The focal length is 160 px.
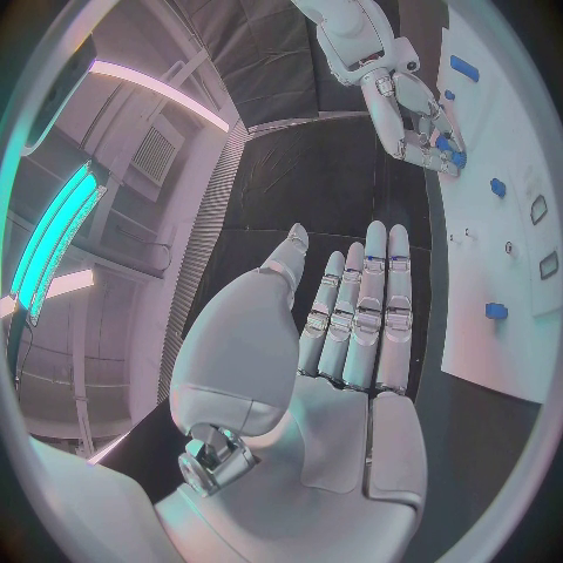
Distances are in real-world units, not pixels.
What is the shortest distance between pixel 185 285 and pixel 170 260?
17.79 inches

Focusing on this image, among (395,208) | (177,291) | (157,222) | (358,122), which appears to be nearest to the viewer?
(395,208)

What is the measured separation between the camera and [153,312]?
132.2 centimetres

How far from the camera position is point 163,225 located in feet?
5.311

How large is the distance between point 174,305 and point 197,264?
0.383 metres

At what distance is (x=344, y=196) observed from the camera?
2.406ft

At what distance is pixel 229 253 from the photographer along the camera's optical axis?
3.190 feet

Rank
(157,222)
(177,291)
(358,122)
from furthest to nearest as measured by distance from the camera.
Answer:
(157,222)
(177,291)
(358,122)

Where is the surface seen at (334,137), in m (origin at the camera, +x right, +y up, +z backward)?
(0.331, 0.759, -0.840)

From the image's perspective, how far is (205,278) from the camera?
1.017 metres

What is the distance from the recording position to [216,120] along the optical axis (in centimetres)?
145.6

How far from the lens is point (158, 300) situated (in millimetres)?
1311

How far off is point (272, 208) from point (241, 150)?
0.747m

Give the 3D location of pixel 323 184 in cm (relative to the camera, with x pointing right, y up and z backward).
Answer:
(21.6, 43.6, -79.8)

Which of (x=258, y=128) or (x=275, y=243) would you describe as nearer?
(x=275, y=243)

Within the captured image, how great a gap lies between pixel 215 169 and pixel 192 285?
3.101 feet

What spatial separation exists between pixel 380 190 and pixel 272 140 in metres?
0.885

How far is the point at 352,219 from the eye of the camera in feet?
2.272

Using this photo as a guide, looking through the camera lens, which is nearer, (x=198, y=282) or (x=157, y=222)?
(x=198, y=282)

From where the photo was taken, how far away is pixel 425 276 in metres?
0.521

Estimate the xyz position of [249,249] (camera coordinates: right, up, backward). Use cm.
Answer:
(-20.3, 16.2, -91.1)

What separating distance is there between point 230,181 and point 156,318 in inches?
49.83

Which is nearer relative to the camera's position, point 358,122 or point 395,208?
point 395,208
